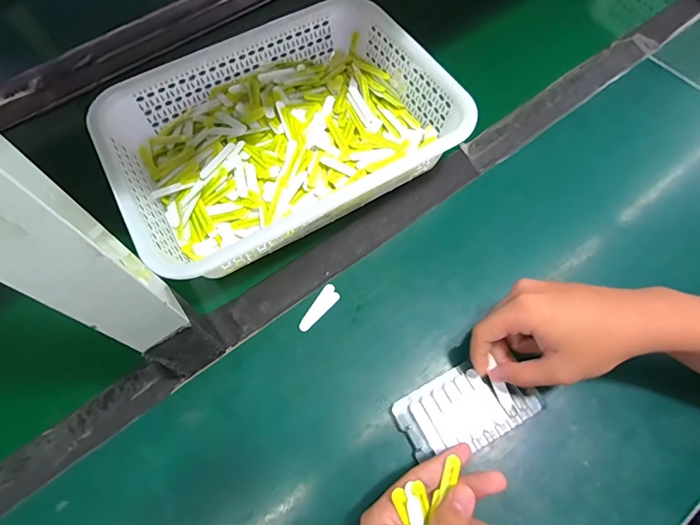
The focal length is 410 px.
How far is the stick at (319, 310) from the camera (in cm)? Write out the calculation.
Edge pixels: (335, 287), (302, 331)
True size ≈ 5.5 cm
Apparent size = √((335 - 302)² + (331 - 287)²) = 55 px
Depth = focal length · true size / apparent size = 410 · 5.5 / 55 = 41.0 cm
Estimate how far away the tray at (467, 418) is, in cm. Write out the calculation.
Edge pixels: (416, 460), (537, 390)
True size ≈ 12.4 cm
Apparent size = √((537 - 416)² + (460 - 390)²) = 140 px
Depth = focal length · true size / apparent size = 410 · 12.4 / 140 = 36.3 cm
